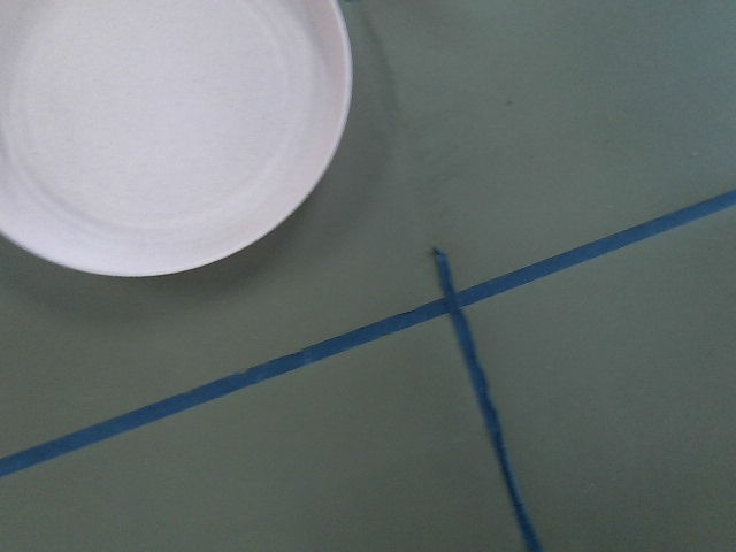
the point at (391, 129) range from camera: 13.5 in
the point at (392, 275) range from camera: 13.3 in
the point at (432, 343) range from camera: 13.2 in
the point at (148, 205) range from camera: 12.5 in
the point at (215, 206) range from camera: 12.7 in
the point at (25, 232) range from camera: 11.2 in
